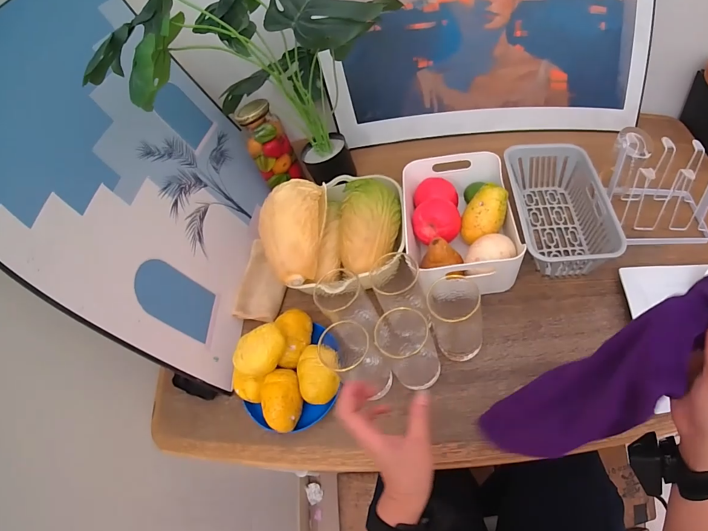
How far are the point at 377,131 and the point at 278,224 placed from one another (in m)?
0.39

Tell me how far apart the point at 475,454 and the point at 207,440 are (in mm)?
453

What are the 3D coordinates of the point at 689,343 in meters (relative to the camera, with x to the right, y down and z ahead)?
(0.217, 0.047, 0.165)

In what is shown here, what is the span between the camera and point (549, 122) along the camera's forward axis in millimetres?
725

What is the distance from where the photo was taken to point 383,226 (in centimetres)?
57.1

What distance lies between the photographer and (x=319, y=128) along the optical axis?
2.380ft

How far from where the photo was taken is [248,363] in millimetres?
499

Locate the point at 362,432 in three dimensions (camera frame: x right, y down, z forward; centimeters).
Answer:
(0.3, 15.5, 32.4)

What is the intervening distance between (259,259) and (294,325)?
209 millimetres

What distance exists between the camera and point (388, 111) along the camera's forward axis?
786mm

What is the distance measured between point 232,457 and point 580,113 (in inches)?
39.09

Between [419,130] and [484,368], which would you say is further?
[419,130]

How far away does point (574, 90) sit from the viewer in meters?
0.65

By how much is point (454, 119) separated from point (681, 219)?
1.749 feet

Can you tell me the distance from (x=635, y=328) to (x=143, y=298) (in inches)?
23.57

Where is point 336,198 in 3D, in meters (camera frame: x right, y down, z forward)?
(-0.033, -0.119, 0.656)

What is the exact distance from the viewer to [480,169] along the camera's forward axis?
62.5cm

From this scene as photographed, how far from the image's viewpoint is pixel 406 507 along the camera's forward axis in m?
0.31

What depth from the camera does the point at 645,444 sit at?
212mm
